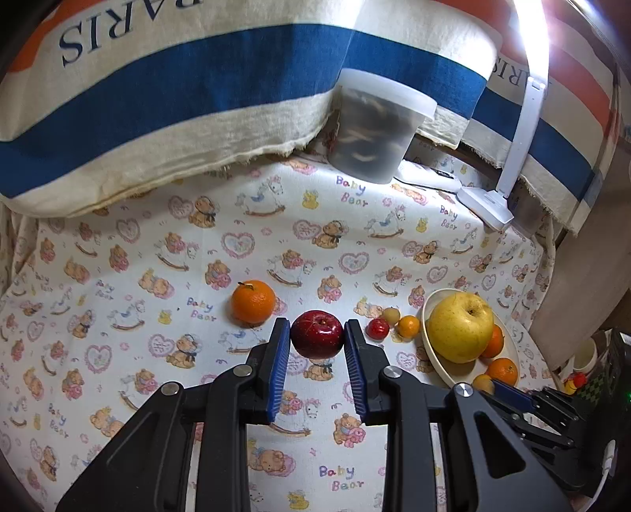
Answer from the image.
Is the width of the small orange fruit at 252,301 above 0.9in? Return JSON. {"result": true}
What's the camera depth reading for the red fruit at 316,331 (inches)? Return JSON. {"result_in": 4.4}
How far into the scene is the cream plate, counting from the camera (inches)? Return JSON. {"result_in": 9.6}
